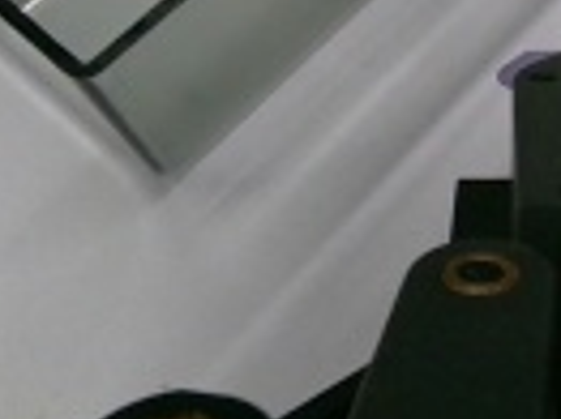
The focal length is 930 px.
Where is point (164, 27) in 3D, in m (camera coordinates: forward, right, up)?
(0.123, -0.014, 0.023)

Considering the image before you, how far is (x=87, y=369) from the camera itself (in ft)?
0.504

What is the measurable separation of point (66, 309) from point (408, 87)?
64mm

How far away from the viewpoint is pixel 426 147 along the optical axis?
0.509ft

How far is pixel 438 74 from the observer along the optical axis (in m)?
0.159

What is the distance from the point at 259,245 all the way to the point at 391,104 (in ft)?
0.105

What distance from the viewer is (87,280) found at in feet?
0.521

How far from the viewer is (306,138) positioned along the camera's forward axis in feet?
0.525

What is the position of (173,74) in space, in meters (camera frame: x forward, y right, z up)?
(0.167, -0.017, 0.023)

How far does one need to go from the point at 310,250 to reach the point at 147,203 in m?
0.028

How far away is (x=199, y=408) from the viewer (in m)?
0.068

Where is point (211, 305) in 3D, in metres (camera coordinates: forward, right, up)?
(0.153, -0.009, -0.015)

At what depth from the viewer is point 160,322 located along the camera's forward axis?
0.505 feet

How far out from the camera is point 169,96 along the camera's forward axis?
6.53 inches

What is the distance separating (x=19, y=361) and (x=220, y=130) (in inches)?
1.80

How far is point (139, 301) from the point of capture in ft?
0.511
